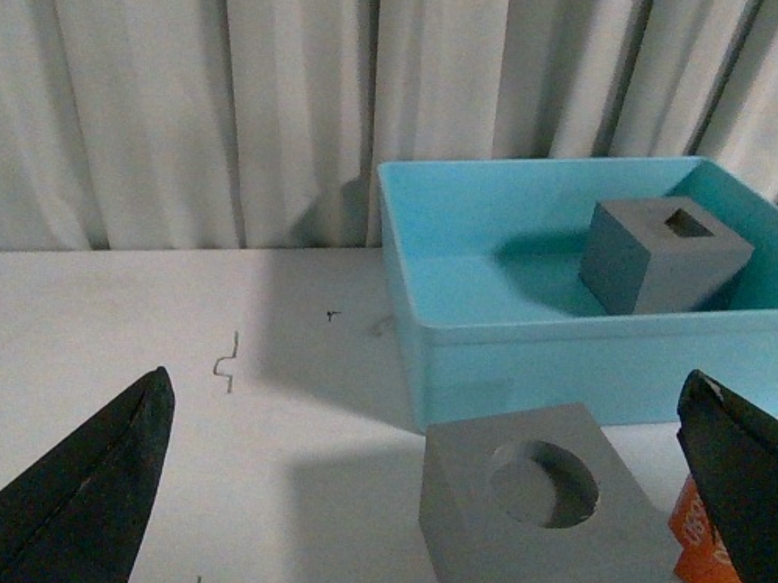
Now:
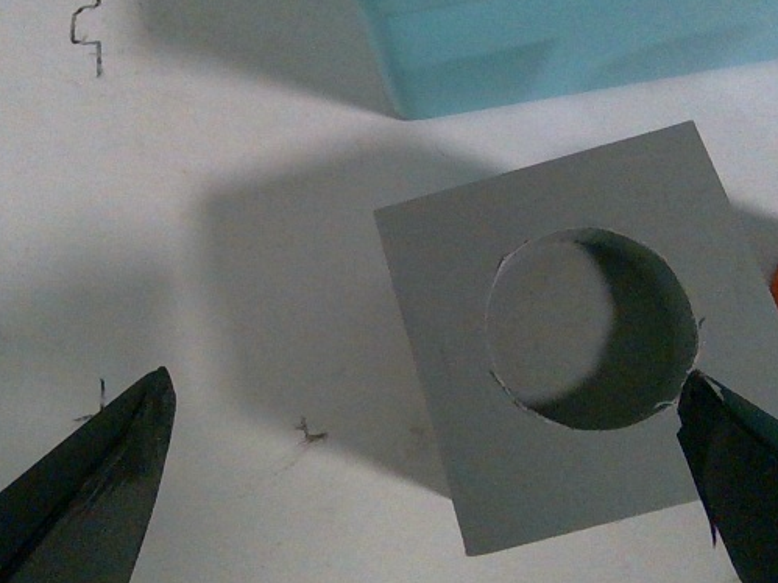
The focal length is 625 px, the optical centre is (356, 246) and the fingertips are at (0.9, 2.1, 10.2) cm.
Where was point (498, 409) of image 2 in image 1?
[503, 521]
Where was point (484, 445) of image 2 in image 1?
[496, 537]
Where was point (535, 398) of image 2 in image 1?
[522, 520]
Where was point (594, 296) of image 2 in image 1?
[546, 486]
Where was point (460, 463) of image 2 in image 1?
[481, 548]
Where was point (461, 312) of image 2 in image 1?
[478, 472]
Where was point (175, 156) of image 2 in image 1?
[273, 440]
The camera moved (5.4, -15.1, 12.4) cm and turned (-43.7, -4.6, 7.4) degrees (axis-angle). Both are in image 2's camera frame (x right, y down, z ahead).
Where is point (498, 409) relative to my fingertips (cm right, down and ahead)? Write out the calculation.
Match in image 1: (503, 521)
Lens distortion: small
Without the rotation = (503, 521) rotated by (43.7, 4.6, -7.4) degrees = (559, -5)
Disparity in y = -5 - 409 = -414 px
Pixels from centre = -5 - 246 = -251 px
Depth = (focal length * move down - pixels from centre * move ahead) / disparity = (625 * (-15.1) - (-251) * 12.4) / (-414) = (-9437.5 - (-3112.4)) / (-414) = -6325.1 / (-414) = 15.3 cm
Right of the camera = (x - centre x) * depth / focal length = (498 - 356) * 15.3 / 625 = 3.5 cm
Down from the camera = (y - centre y) * depth / focal length = (409 - 246) * 15.3 / 625 = 4.0 cm
Offset = (right, down, depth) - fingertips = (3.5, 4.0, 15.3) - (0.9, 2.1, 10.2) = (2.6, 1.9, 5.1) cm
Between the fingers? no
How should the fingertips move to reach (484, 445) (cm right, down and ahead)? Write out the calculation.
Match in image 1: (496, 537)
Lens distortion: small
Without the rotation = (496, 537) rotated by (43.7, 4.6, -7.4) degrees = (551, 12)
Disparity in y = 12 - 445 = -433 px
Pixels from centre = 12 - 246 = -234 px
Depth = (focal length * move down - pixels from centre * move ahead) / disparity = (625 * (-15.1) - (-234) * 12.4) / (-433) = (-9437.5 - (-2901.6)) / (-433) = -6535.9 / (-433) = 15.1 cm
Right of the camera = (x - centre x) * depth / focal length = (484 - 356) * 15.1 / 625 = 3.1 cm
Down from the camera = (y - centre y) * depth / focal length = (445 - 246) * 15.1 / 625 = 4.8 cm
Offset = (right, down, depth) - fingertips = (3.1, 4.8, 15.1) - (0.9, 2.1, 10.2) = (2.2, 2.7, 4.9) cm
Between the fingers? no
